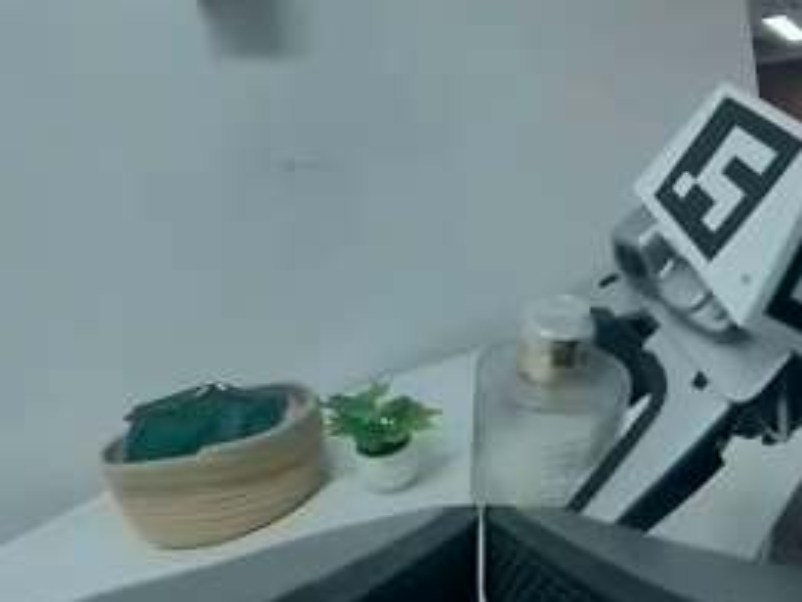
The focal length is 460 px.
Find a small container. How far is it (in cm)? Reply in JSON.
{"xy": [551, 397], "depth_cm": 17.9}
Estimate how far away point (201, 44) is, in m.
0.494
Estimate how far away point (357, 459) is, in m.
0.402
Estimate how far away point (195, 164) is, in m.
0.505
